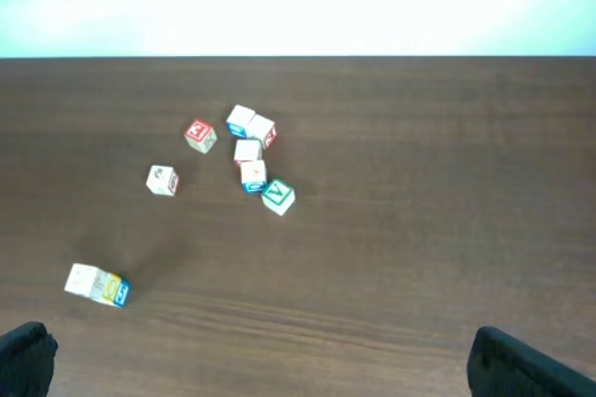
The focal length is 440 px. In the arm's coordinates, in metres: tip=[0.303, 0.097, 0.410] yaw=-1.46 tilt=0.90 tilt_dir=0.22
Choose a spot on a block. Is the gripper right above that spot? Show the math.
Block: at (94, 284)
Going straight down, the gripper lands at: (312, 393)
Gap right in the picture ~ -0.228 m
Gap up in the picture ~ 0.105 m
Picture right, in the arm's axes = (cos(yaw), sin(yaw)) = (cos(-1.46), sin(-1.46)) = (0.111, -0.994)
Picture up, in the arm's axes = (-sin(yaw), cos(yaw)) = (0.994, 0.111)
Move = gap right * picture right + gap up * picture up = -0.228 * (0.111, -0.994) + 0.105 * (0.994, 0.111) = (0.079, 0.238) m
New position = tip + move = (0.303, 0.097) + (0.079, 0.238) = (0.382, 0.335) m
Length of the move = sqrt(0.079**2 + 0.238**2) = 0.251 m
Lined up (within 0.02 m)? 0.251 >= 0.02, so no
